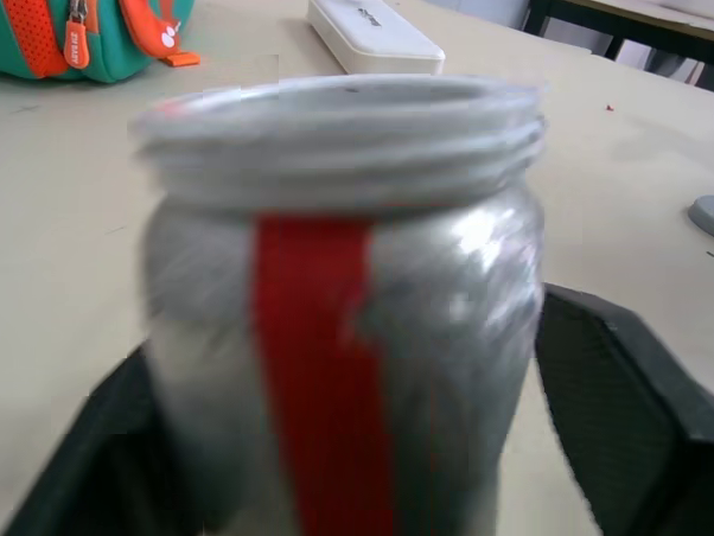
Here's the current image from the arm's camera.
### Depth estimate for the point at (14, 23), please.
276 mm, roughly.

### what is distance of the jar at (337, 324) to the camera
70 mm.

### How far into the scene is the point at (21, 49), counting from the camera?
The camera is 284 mm from the point at (21, 49).

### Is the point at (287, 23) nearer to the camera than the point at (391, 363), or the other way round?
Pretty sure it's the point at (391, 363).

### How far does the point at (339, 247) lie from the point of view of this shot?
I'd say 67 mm.

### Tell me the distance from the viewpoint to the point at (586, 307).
74 mm, roughly.

